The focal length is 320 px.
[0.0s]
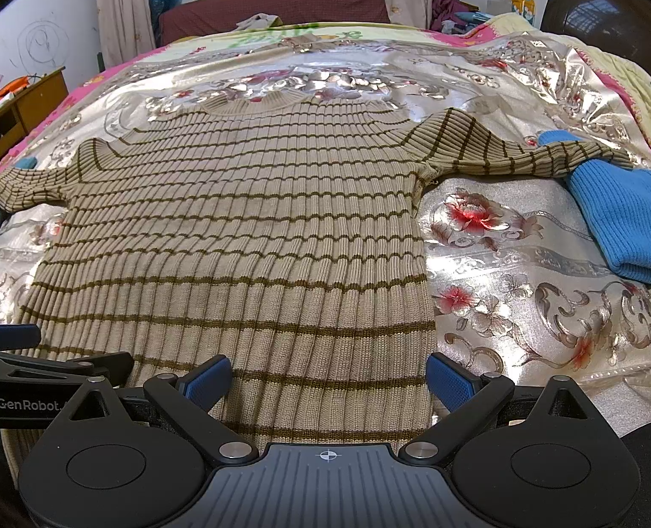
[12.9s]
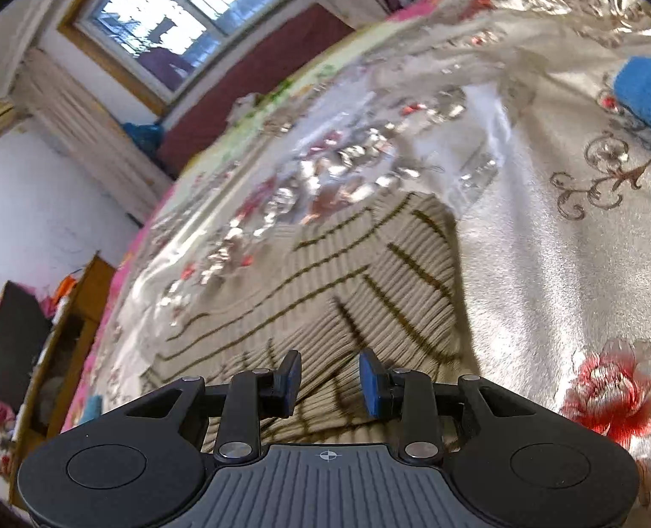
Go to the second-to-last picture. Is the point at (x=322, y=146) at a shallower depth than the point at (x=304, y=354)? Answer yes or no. no
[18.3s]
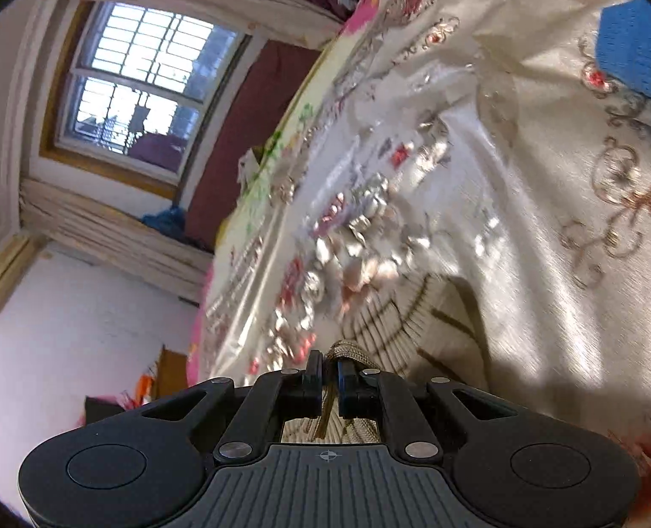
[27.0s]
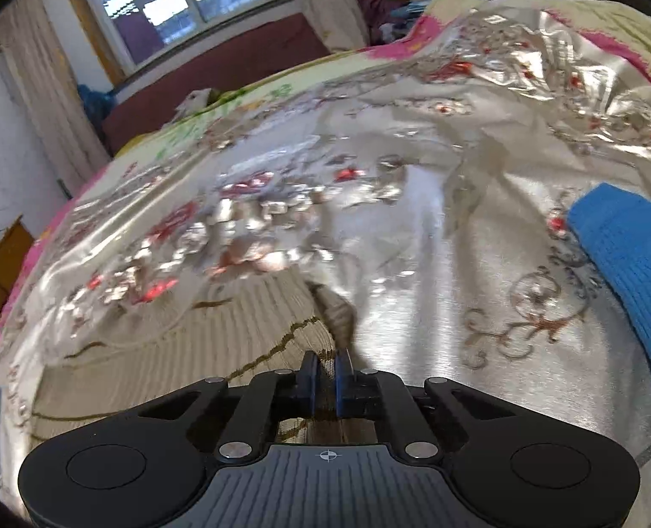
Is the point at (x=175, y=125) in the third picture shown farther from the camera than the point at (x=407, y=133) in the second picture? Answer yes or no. yes
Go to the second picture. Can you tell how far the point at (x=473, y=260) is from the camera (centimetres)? 17.8 cm
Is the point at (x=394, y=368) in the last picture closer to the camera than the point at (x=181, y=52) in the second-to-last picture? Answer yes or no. yes
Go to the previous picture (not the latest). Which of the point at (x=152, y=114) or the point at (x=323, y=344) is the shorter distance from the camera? the point at (x=323, y=344)
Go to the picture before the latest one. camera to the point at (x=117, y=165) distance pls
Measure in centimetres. 212.8 cm
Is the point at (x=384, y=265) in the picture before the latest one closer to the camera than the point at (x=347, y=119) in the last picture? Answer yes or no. yes
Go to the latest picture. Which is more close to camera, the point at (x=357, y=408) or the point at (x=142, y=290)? the point at (x=357, y=408)
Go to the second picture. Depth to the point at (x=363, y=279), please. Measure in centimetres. 21.8 cm
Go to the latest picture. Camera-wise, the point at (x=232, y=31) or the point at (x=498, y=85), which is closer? the point at (x=498, y=85)
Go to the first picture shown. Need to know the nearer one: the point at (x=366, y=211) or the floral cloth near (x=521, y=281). the floral cloth near (x=521, y=281)
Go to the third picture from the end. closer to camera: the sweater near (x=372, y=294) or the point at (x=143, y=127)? the sweater near (x=372, y=294)
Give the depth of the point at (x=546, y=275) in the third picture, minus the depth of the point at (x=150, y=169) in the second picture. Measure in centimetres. -192.7 cm
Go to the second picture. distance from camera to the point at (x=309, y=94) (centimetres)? 73.3 cm
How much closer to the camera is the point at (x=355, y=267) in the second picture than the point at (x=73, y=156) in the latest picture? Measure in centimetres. 141.1 cm
